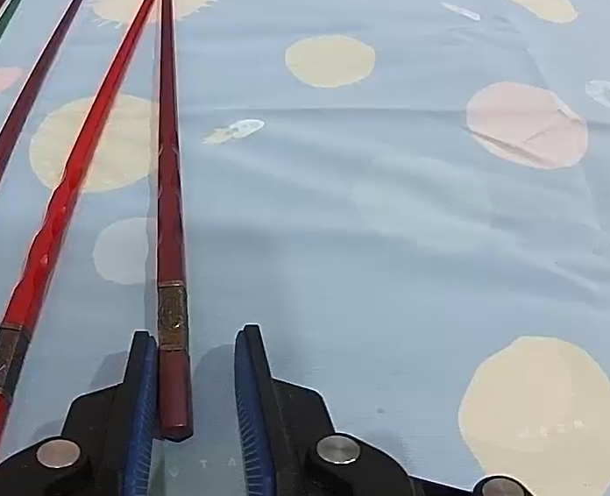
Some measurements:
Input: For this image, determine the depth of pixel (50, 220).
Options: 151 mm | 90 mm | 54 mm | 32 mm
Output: 151 mm
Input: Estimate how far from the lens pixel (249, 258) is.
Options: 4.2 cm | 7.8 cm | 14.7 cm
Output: 14.7 cm
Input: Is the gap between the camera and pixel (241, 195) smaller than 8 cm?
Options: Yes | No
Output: No
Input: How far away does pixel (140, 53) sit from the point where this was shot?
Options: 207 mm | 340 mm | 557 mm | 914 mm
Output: 207 mm
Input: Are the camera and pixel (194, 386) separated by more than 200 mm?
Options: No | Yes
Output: No
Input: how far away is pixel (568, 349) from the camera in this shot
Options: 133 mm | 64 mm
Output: 133 mm
